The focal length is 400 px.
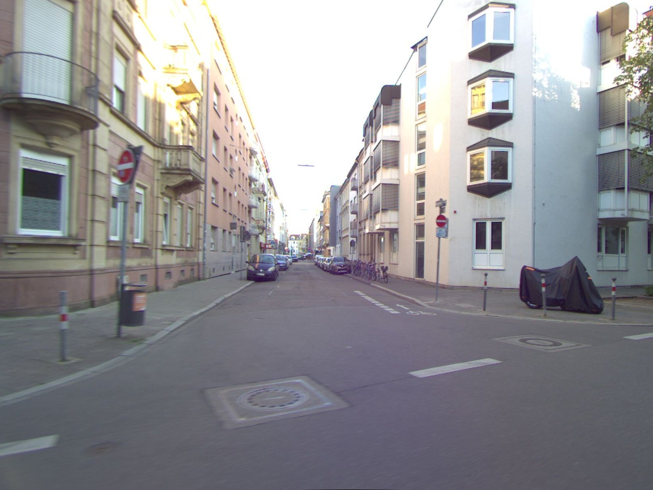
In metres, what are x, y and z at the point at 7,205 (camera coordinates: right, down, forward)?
(-6.59, -0.79, 8.81)

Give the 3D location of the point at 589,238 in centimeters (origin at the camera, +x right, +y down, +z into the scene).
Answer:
(1239, -31, 1811)

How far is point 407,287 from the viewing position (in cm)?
1749

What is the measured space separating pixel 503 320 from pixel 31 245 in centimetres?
1058

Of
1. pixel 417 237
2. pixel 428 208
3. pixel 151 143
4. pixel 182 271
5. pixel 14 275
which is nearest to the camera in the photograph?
pixel 14 275

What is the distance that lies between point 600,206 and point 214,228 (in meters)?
21.5

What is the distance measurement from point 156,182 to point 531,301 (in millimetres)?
13341

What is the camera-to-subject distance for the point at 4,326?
7427mm

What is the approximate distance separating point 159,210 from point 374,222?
16592mm

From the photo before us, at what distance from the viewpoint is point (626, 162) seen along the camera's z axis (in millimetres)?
17452

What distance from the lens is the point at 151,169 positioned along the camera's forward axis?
14904mm

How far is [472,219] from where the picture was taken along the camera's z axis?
17.4 m

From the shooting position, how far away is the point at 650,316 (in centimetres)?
956

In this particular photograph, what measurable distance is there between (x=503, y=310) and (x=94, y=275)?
10.7 m

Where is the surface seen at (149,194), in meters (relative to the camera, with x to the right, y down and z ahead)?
(-6.29, -1.71, 14.87)

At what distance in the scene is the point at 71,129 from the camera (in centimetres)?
963

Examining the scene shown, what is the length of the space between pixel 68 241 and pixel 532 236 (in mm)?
16046

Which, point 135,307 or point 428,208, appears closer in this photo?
point 135,307

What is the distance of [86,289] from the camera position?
10.4 m

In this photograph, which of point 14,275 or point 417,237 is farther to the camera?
point 417,237

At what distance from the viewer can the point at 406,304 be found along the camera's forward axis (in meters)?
12.1

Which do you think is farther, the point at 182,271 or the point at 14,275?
the point at 182,271

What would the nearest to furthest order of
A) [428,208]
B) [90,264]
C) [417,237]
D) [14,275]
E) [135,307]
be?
1. [135,307]
2. [14,275]
3. [90,264]
4. [428,208]
5. [417,237]
